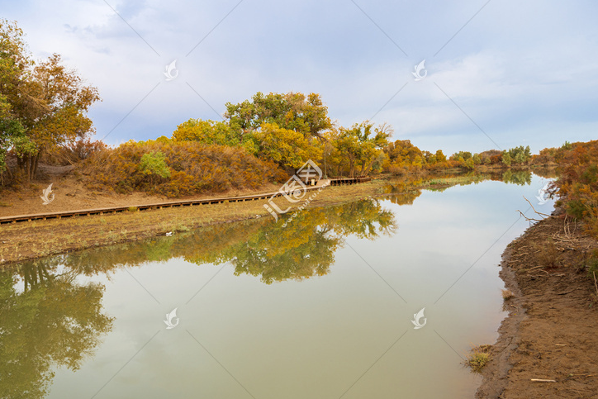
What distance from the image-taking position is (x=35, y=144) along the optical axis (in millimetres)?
19635

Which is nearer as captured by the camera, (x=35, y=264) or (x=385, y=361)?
(x=385, y=361)

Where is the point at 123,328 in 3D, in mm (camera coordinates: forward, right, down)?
(7189, -3430, 2514)

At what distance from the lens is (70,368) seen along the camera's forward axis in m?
5.87

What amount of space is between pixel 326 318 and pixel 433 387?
8.73 ft

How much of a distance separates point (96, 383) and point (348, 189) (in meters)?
34.2

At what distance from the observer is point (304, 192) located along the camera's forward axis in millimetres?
35436

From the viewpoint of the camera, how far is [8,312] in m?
7.95

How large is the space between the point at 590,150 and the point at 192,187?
23.8m

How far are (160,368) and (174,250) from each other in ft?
25.9

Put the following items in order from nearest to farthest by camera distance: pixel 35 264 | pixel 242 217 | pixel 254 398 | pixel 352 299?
pixel 254 398
pixel 352 299
pixel 35 264
pixel 242 217

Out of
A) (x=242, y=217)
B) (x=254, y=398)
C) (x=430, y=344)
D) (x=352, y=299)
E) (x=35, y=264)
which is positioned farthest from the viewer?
(x=242, y=217)

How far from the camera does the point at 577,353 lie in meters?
5.13

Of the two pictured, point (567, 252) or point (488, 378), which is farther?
point (567, 252)

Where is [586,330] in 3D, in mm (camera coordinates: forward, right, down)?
(5742, 4439, 2029)

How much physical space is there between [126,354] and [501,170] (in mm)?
88036

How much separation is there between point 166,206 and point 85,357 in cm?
1822

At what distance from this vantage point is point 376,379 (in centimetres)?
518

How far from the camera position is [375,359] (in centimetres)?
570

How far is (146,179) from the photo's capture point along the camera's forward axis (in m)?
26.3

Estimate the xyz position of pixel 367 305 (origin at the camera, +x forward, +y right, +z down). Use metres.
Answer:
(7.94, 1.46, 2.27)

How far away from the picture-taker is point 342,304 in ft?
26.4

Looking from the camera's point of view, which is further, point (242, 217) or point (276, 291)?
point (242, 217)
